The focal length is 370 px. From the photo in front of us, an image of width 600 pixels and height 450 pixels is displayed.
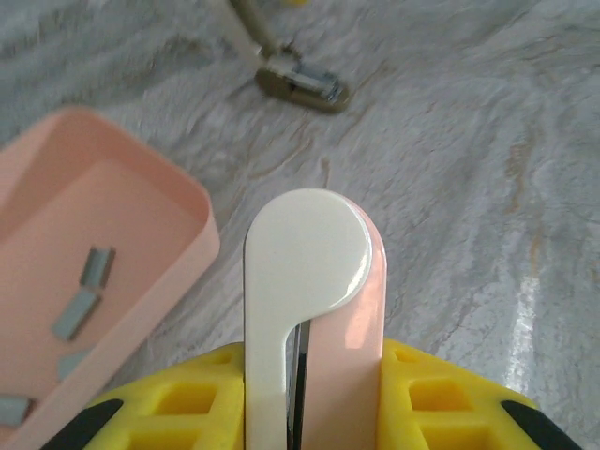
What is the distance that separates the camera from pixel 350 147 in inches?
9.71

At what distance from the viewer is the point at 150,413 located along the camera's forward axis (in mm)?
60

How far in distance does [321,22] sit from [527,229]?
22.7 centimetres

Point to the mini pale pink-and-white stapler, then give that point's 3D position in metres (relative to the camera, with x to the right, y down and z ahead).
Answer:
[313, 300], at (0.002, 0.015, 0.072)

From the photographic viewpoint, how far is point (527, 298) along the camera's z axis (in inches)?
7.72

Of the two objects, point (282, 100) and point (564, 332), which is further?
point (282, 100)

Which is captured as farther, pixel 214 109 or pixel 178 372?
pixel 214 109

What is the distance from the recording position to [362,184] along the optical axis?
0.767 ft

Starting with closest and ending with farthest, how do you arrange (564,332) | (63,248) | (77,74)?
(564,332)
(63,248)
(77,74)

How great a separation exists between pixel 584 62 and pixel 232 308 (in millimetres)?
304

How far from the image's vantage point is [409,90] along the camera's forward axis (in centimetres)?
26.6

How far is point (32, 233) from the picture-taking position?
229mm

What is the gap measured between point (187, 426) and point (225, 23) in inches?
9.33

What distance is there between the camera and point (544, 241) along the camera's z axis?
0.210 metres

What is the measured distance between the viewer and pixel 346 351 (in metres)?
0.073

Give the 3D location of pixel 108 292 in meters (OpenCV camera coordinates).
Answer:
(-0.113, 0.038, 0.209)

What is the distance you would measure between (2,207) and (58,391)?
131 millimetres

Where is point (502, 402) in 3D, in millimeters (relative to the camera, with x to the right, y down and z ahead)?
(33, 30, 62)
